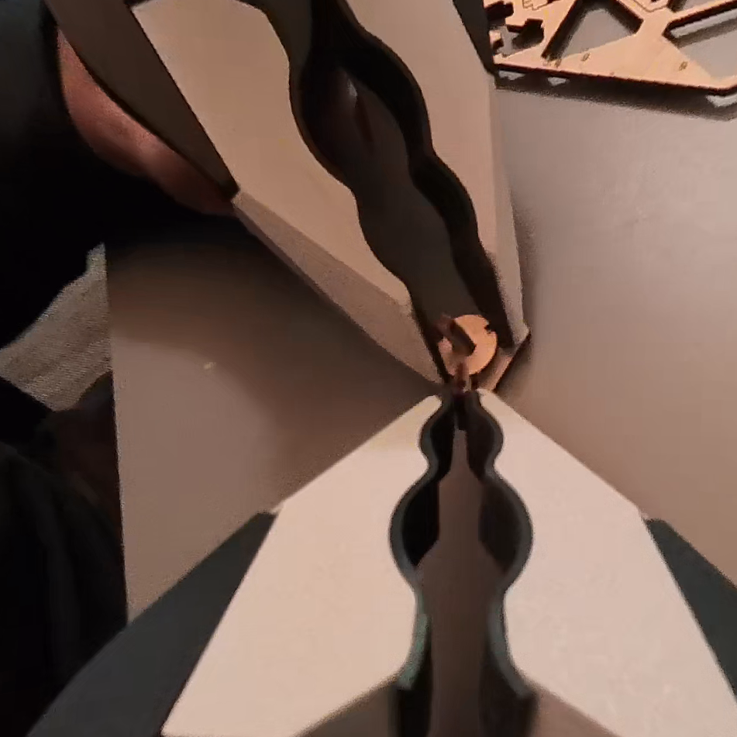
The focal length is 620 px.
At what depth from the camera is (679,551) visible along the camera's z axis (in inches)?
3.14

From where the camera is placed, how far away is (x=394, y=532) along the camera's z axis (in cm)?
9.0

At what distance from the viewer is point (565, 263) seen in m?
0.171

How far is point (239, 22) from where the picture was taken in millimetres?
152

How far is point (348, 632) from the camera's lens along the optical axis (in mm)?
73

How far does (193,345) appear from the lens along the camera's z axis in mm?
241

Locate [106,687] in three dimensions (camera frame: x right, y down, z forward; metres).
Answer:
(-0.028, 0.036, 0.070)

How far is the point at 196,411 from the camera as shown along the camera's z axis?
225mm

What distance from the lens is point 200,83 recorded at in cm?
15.0

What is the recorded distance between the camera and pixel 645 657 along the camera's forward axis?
65mm

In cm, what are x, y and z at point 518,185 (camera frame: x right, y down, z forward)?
(4.7, -5.3, 19.2)
